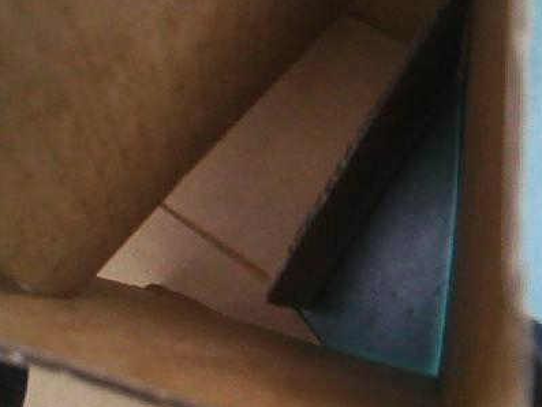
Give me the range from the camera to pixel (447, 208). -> about 9.0 inches
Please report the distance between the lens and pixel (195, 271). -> about 9.5 inches
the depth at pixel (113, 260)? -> about 9.8 inches
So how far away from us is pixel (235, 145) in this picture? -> about 9.7 inches
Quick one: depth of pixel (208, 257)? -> about 9.5 inches
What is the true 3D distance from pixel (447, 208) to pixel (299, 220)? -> about 2.0 inches
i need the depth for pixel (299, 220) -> about 9.4 inches
